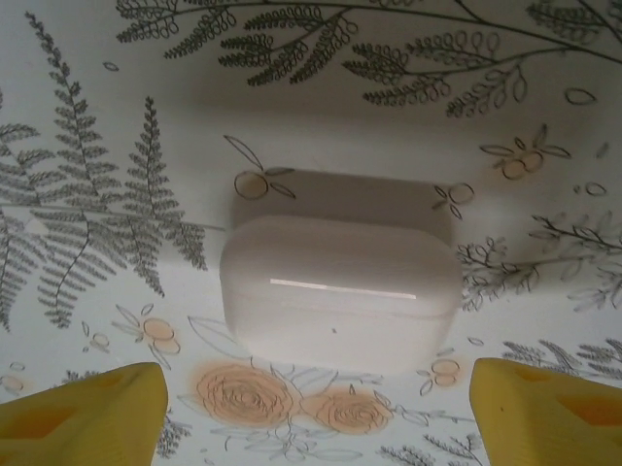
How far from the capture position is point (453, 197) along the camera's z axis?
0.093 m

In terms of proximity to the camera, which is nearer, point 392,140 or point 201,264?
point 392,140

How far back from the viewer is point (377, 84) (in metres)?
0.081

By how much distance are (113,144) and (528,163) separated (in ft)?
0.330

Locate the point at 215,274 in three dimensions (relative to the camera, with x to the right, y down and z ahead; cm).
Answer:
(-3.0, 1.2, 11.4)

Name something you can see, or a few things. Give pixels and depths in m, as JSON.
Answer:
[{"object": "charging case", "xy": [340, 291], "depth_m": 0.084}]

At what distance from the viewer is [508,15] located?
7.2 cm

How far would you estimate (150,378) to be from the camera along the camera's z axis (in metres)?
0.086

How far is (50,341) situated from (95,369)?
0.77 inches

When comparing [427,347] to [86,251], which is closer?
[427,347]

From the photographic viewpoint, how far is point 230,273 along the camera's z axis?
0.088 metres

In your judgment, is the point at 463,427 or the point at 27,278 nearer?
the point at 27,278

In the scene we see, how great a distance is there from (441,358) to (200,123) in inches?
4.02

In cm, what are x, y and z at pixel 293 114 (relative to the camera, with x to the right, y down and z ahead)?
(-0.5, -2.7, 8.6)

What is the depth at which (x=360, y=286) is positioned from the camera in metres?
0.083

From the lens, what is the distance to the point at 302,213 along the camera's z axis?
10.0cm

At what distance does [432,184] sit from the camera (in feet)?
0.303

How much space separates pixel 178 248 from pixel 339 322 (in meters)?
0.053
